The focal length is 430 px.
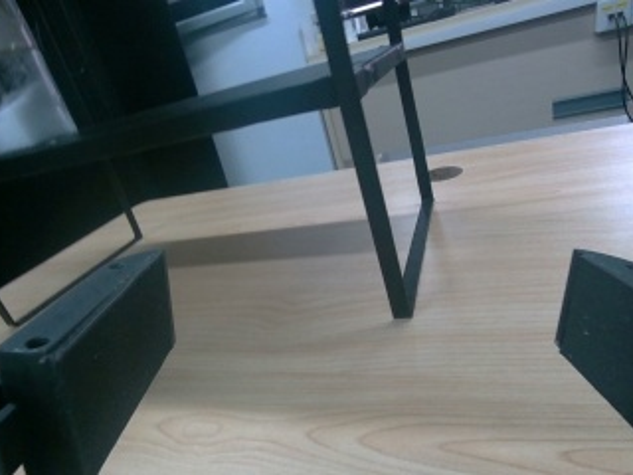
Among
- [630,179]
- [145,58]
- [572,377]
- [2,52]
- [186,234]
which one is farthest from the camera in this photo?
[145,58]

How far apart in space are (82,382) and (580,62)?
1.66 metres

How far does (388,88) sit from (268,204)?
1.19m

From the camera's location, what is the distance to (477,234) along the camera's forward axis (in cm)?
32.9

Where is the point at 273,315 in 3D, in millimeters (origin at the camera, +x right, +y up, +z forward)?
(-29, -54, 301)

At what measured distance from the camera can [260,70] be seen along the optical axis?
1683 mm

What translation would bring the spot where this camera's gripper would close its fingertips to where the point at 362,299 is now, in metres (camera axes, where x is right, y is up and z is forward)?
(0.020, -0.035, 0.177)

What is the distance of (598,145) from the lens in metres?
0.44

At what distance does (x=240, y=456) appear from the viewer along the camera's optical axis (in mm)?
197

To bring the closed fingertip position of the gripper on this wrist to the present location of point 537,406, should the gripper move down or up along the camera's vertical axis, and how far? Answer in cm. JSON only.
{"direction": "down", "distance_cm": 6.5}

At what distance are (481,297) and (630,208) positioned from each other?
14.5 centimetres

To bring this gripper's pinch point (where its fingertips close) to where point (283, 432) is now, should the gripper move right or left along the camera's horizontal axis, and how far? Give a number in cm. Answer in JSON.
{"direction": "left", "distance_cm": 2.7}

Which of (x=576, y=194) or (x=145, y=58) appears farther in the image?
(x=145, y=58)

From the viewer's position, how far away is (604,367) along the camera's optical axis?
0.08 metres

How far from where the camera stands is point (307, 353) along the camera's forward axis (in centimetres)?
25.3

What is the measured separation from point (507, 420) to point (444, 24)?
153.2 cm

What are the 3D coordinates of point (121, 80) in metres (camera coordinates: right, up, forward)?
(-0.726, 0.588, 1.613)

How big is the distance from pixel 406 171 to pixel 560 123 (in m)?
1.20

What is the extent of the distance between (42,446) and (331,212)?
1.355 feet

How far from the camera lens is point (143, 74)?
159.2 centimetres

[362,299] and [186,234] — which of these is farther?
[186,234]

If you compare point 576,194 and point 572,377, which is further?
point 576,194

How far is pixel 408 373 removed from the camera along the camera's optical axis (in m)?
0.22

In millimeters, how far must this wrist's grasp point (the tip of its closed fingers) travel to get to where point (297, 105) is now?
126

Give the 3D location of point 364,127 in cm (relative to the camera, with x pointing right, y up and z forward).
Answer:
(2.4, 5.3, 20.8)

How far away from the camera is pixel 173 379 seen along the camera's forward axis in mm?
265

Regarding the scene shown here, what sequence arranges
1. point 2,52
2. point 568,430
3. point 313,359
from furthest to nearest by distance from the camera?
point 2,52 → point 313,359 → point 568,430
